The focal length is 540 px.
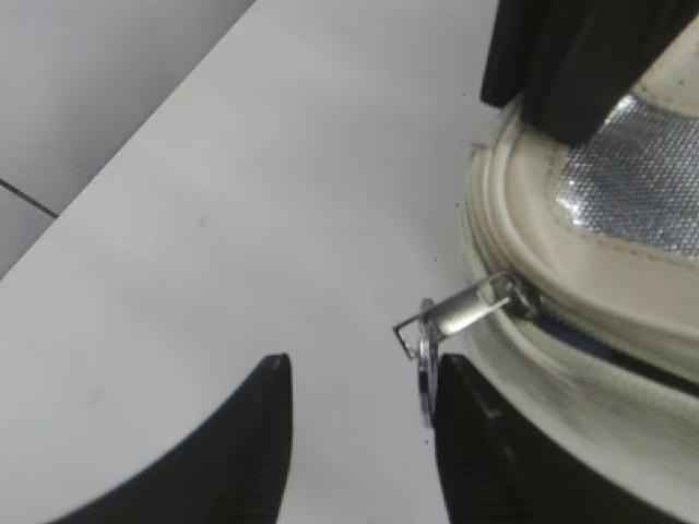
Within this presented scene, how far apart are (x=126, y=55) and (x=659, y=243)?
1.178 ft

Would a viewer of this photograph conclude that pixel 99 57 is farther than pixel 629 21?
Yes

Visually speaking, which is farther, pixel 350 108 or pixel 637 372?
pixel 350 108

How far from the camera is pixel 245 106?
35.8 cm

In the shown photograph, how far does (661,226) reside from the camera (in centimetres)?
11.2

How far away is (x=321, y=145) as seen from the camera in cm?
32.6

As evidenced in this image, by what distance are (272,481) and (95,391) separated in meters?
0.232

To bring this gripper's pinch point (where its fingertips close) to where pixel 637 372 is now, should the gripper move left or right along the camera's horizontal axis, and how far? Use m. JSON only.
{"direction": "right", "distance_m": 0.060}

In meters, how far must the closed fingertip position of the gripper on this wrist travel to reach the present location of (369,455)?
0.135

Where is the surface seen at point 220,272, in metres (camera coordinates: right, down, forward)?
(-0.074, 0.016, 0.306)

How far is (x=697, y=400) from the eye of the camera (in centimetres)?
10.9

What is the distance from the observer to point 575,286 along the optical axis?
111mm

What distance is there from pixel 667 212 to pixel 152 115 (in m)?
0.346

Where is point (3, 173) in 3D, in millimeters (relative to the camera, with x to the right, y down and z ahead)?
(-215, -44, 337)

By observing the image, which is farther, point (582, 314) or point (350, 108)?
point (350, 108)

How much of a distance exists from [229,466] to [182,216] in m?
0.275

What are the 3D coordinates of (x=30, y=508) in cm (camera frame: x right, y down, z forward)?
(-16.1, 13.3, 27.2)

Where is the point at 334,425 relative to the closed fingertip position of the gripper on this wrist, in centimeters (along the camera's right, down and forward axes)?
(-1.0, 4.9, 13.1)

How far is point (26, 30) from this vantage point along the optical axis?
0.307 metres

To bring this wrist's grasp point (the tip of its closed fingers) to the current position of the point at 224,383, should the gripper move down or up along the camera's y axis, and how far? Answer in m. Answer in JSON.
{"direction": "down", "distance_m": 0.036}

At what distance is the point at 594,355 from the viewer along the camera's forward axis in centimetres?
12.1

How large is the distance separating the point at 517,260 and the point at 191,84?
325 mm

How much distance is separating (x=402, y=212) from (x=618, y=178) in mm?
177

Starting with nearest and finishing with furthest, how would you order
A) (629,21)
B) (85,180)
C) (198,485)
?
(198,485)
(629,21)
(85,180)

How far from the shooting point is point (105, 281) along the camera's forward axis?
1.068 feet

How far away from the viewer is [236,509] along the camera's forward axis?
0.074m

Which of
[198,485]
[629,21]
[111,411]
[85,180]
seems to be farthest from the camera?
[85,180]
